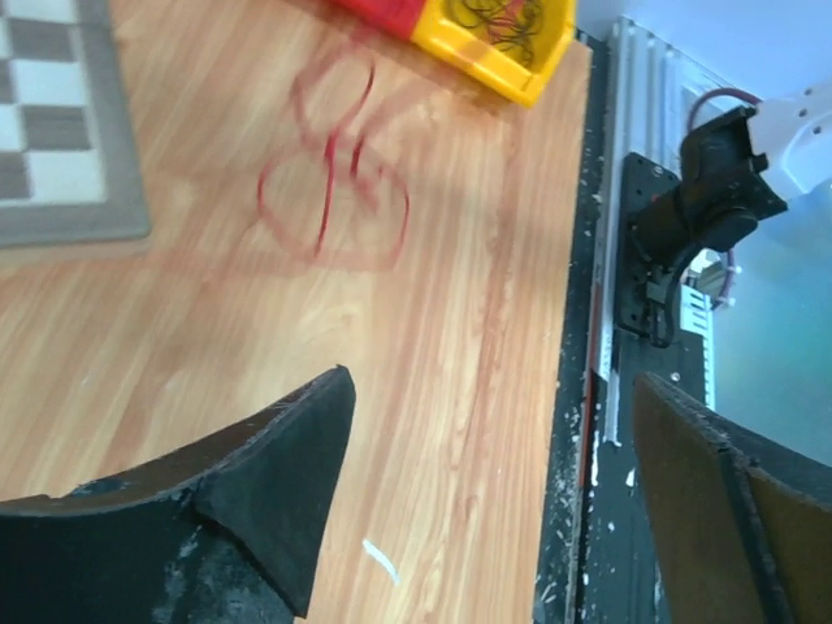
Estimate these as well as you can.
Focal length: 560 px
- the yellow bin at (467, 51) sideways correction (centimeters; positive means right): -2.4
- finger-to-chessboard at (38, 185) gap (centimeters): 30.4
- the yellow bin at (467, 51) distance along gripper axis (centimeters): 39.3
